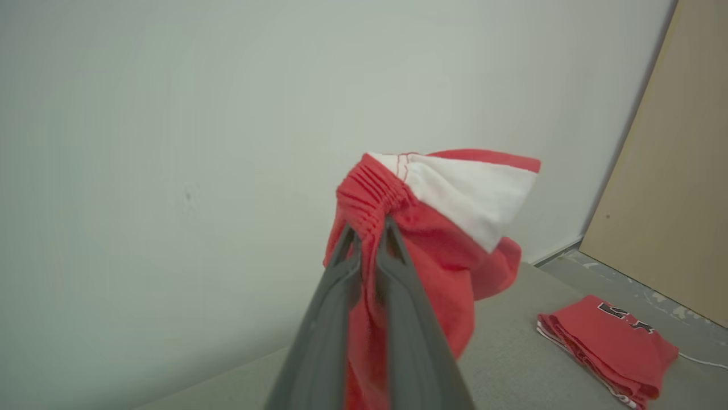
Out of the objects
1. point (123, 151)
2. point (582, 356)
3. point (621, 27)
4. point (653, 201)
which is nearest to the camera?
point (123, 151)

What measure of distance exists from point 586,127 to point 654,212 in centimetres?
45.0

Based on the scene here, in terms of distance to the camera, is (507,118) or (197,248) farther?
(507,118)

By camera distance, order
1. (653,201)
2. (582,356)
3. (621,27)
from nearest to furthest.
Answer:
(582,356), (621,27), (653,201)

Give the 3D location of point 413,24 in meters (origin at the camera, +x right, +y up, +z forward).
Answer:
(0.080, 0.310, 0.438)

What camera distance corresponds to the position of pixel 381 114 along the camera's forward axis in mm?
491

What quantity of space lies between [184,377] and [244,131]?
492mm

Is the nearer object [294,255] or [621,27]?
[294,255]

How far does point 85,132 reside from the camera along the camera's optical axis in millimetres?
320

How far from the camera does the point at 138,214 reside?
386 mm

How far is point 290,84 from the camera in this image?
400 mm

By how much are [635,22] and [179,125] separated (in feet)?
3.903

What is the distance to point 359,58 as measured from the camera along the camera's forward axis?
0.427 meters

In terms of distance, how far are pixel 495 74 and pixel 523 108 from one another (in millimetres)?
151

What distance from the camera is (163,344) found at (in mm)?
480

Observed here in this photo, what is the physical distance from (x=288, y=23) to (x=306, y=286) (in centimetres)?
46.5

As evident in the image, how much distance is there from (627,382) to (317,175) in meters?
0.577

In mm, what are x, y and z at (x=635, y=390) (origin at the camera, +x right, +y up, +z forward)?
(388, -250, 365)

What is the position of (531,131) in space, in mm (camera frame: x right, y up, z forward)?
(442, 223, 712)

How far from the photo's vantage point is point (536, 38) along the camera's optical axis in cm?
57.4

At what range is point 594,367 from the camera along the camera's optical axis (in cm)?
41.3

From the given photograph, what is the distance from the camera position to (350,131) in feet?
1.572

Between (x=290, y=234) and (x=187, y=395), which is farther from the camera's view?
(x=290, y=234)
